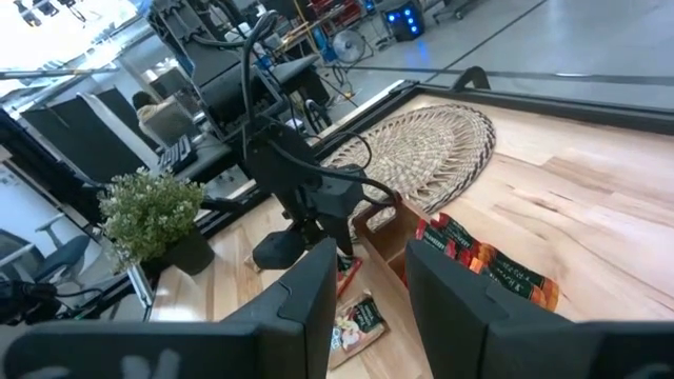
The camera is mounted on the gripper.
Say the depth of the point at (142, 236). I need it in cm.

It's 54.7 cm away.

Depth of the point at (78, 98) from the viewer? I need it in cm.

Approximately 424.5 cm.

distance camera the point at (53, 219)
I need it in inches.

About 126.2 in from the camera.

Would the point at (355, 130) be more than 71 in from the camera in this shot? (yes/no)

No.

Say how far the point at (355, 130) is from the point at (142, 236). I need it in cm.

The distance is about 48.4 cm.

